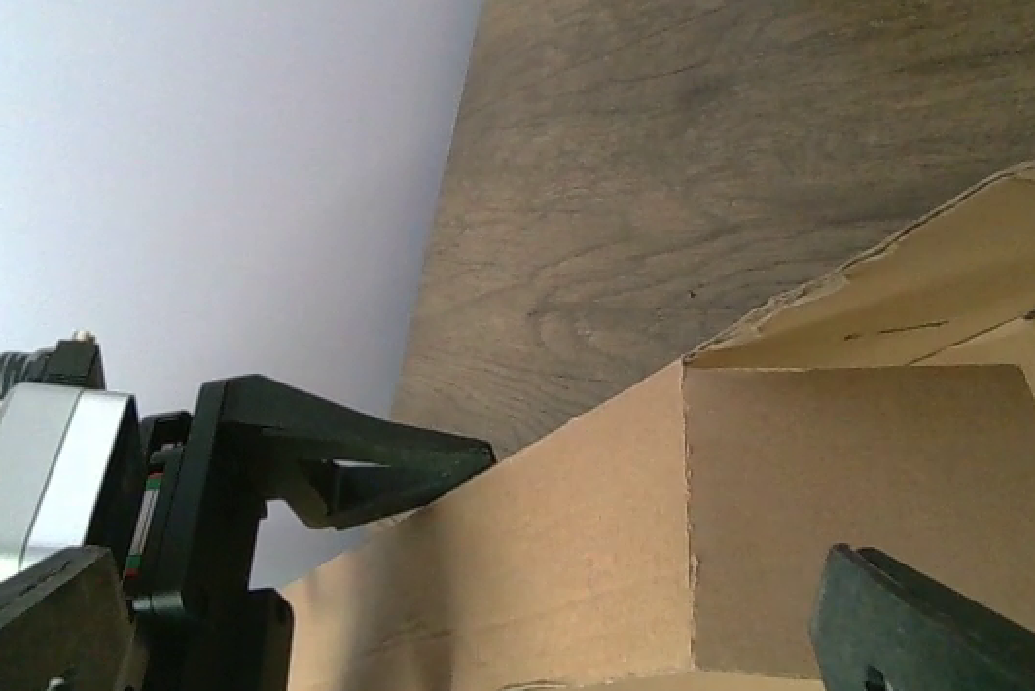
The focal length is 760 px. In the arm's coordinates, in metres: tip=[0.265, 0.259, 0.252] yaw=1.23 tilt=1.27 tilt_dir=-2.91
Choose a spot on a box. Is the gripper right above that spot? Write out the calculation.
Box: pixel (623, 577)
Going straight down, the gripper lands at: (782, 621)
Offset right in the image ≈ -0.027 m
Offset up in the image ≈ 0.010 m
Image right, in the arm's axes = (cos(yaw), sin(yaw)) = (cos(1.23), sin(1.23)) = (0.334, 0.942)
Image up, in the arm's axes = (-sin(yaw), cos(yaw)) = (-0.942, 0.334)
Move = offset right × image right + offset up × image up = -0.027 × (0.334, 0.942) + 0.010 × (-0.942, 0.334) = (-0.018, -0.022) m
New position = tip + move = (0.265, 0.259) + (-0.018, -0.022) = (0.247, 0.237) m
Length of the move = √((-0.018)² + (-0.022)²) = 0.028 m
Lined up (within 0.02 m)? 0.028 ≥ 0.02, so no
